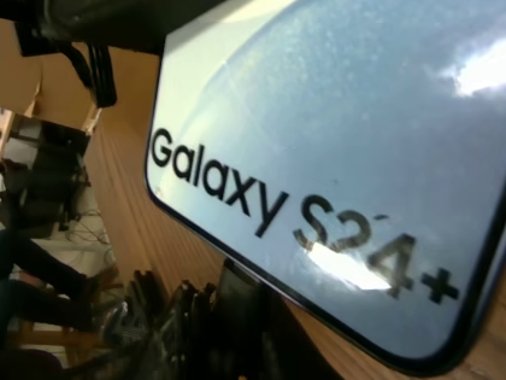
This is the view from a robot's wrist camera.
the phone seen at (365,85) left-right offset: 1.8 cm to the right
